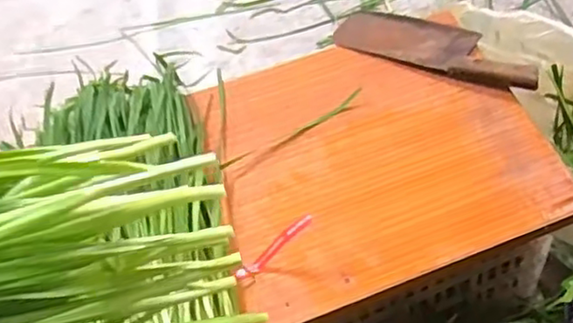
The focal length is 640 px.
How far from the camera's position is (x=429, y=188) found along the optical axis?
70.4 centimetres

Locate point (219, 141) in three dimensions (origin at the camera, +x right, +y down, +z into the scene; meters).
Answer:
(-0.078, -0.023, 0.796)

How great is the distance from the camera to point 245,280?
66.0cm

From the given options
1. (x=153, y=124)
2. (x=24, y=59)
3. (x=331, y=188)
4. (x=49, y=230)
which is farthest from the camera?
(x=24, y=59)

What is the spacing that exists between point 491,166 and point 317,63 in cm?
28.1

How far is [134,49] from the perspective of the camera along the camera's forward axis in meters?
1.44

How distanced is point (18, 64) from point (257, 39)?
514mm

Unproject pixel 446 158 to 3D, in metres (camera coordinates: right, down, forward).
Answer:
(0.184, -0.004, 0.719)

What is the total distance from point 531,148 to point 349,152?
0.693 ft

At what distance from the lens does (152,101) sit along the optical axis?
82.4cm

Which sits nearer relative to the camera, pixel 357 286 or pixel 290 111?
pixel 357 286

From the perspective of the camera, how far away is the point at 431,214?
2.244 feet

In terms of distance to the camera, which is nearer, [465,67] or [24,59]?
[465,67]

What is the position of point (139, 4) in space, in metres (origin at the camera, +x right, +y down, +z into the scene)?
(-0.329, -0.358, 1.547)

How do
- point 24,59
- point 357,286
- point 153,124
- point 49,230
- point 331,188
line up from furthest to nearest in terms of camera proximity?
point 24,59 → point 153,124 → point 331,188 → point 357,286 → point 49,230

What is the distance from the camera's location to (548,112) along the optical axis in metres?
0.97

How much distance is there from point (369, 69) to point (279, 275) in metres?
0.31

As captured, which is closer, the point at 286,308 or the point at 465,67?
the point at 286,308

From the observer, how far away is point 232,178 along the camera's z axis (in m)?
0.75

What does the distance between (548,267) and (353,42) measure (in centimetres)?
43.1

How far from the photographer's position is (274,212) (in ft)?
2.36

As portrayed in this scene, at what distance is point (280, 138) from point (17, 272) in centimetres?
49.4

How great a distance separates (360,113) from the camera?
786mm
